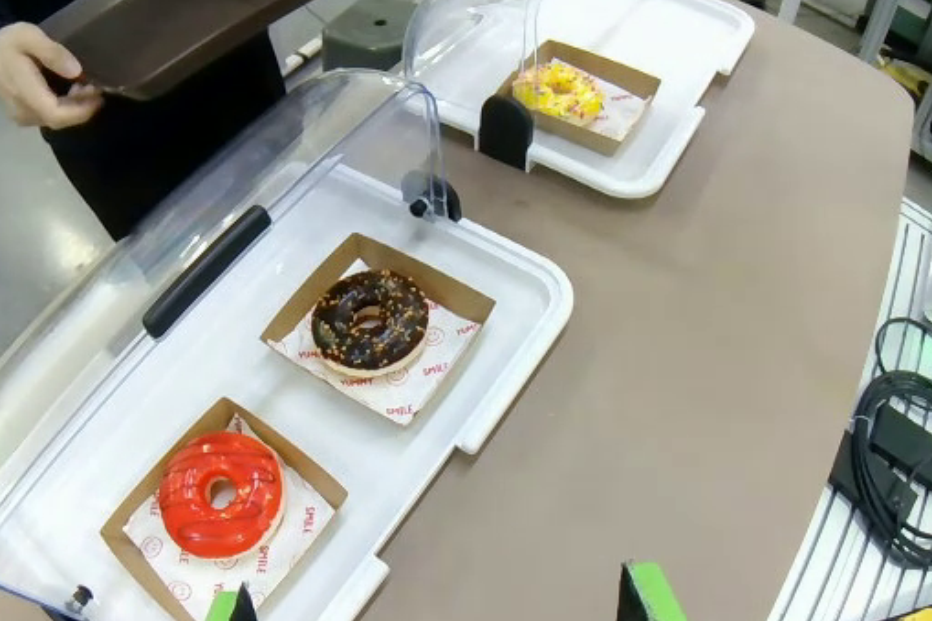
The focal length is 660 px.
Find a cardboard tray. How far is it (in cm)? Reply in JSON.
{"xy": [216, 416], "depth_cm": 48.4}
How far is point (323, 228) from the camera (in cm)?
59.1
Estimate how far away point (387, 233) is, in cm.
57.9
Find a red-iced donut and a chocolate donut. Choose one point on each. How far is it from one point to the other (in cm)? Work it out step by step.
Red-iced donut: at (213, 533), depth ≈ 43.8 cm
Chocolate donut: at (368, 323), depth ≈ 51.6 cm
Gap across the image ≈ 18.4 cm
Depth gap = 51.6 − 43.8 = 7.8 cm
Straight-line distance = √(gap across the image² + depth gap²) = √(18.4² + 7.8²) = 20.0 cm
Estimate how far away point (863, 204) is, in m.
0.599
